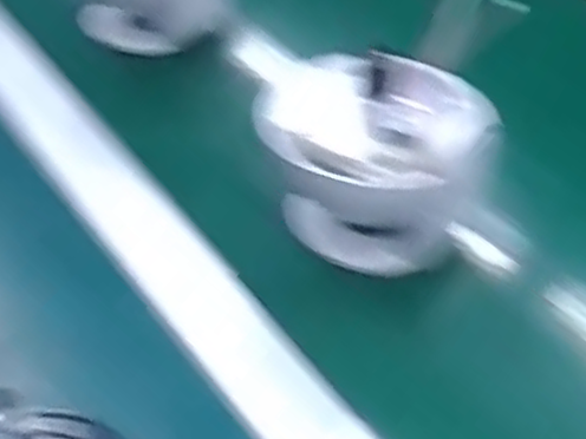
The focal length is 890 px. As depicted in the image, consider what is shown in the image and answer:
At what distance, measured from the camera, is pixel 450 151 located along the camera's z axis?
1.474 feet

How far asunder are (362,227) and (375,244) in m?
0.013

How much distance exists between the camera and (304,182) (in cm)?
53.4

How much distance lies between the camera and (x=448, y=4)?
0.509 metres

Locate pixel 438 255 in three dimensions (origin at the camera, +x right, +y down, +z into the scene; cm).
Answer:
(8.4, 2.0, 50.6)

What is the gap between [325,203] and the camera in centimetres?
53.0

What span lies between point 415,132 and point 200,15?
27.8cm

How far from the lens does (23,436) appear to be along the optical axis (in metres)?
0.411

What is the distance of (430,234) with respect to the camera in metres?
0.494

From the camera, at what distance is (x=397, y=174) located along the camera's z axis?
0.449 metres

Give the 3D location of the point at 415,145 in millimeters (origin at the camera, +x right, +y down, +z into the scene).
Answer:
(62, -38, 447)

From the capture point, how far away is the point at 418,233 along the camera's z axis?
495 mm

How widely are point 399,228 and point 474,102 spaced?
81 mm

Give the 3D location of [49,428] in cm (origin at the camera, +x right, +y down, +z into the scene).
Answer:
(-10.8, 9.3, 41.6)

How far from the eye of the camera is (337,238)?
52.1 centimetres
